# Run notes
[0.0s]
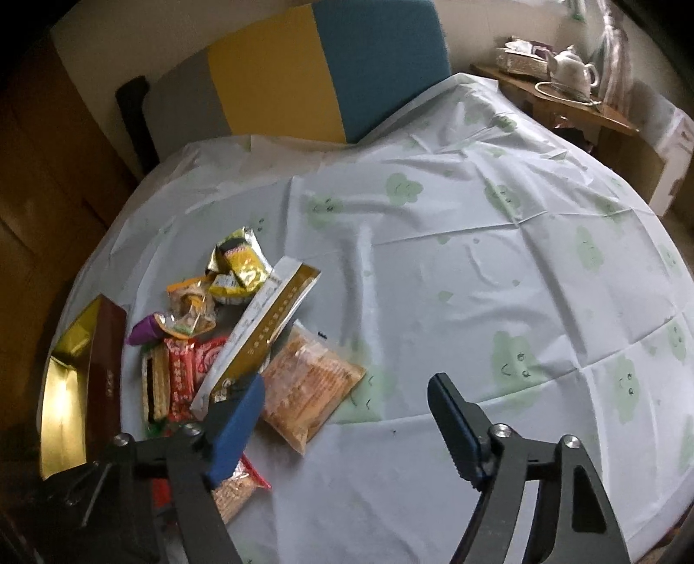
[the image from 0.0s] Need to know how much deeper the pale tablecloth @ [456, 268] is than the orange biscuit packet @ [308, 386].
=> My estimate is 4.4 cm.
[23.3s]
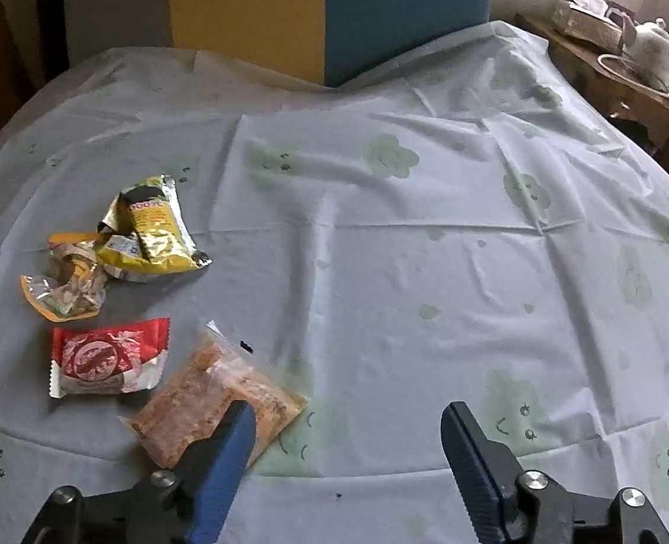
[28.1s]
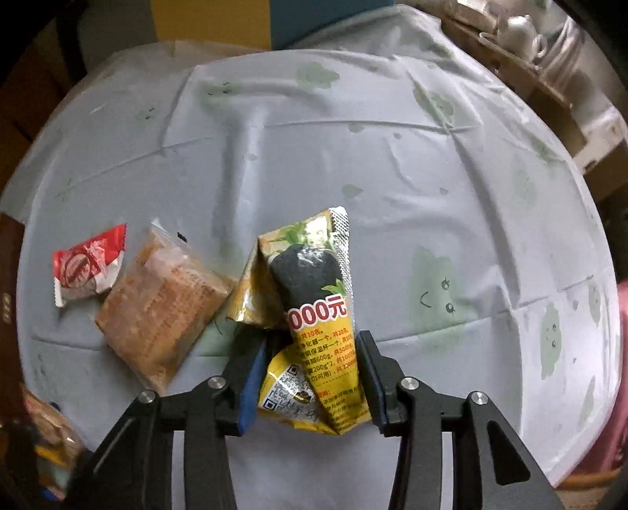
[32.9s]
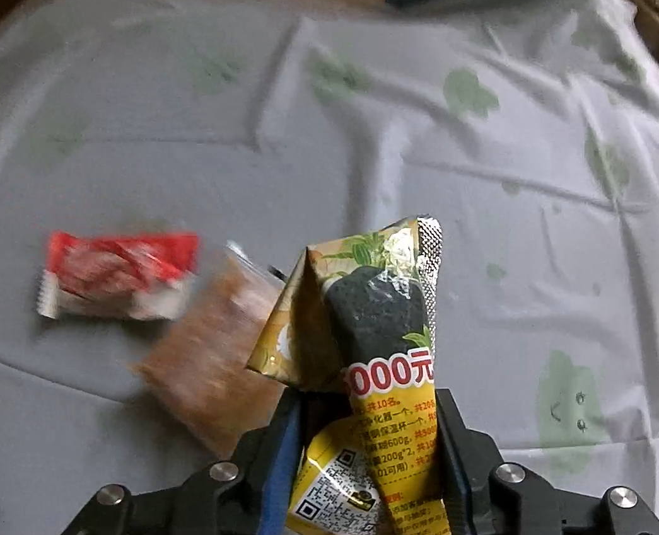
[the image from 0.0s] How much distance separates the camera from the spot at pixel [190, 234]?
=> 35.7 cm.
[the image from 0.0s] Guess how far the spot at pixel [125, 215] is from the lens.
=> The spot at pixel [125, 215] sits about 58.4 cm away.
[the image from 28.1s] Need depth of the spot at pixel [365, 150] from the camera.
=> It's 15.7 cm away.
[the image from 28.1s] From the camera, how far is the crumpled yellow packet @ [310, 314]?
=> It's about 9.6 cm away.
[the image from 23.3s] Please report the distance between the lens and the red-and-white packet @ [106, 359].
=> Roughly 18.1 cm from the viewpoint.
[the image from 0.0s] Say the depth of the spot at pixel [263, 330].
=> It's roughly 21.6 cm from the lens.
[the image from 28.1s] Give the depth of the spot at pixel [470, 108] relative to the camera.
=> 17.6 cm.
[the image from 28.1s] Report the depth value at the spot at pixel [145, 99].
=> Roughly 18.5 cm.
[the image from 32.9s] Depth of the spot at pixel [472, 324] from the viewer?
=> 18.8 cm from the camera.
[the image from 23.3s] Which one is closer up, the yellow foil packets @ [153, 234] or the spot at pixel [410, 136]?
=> The yellow foil packets @ [153, 234] is closer.
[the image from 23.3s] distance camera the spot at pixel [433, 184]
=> Maybe 28.5 cm.
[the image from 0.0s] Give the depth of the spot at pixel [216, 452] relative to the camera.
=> It's 6.2 cm away.
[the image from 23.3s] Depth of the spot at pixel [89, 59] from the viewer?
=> The camera is 67.9 cm from the spot at pixel [89, 59].
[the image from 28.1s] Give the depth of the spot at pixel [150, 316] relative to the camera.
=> 10.4 cm from the camera.
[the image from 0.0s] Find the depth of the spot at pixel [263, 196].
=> I'd say 35.6 cm.
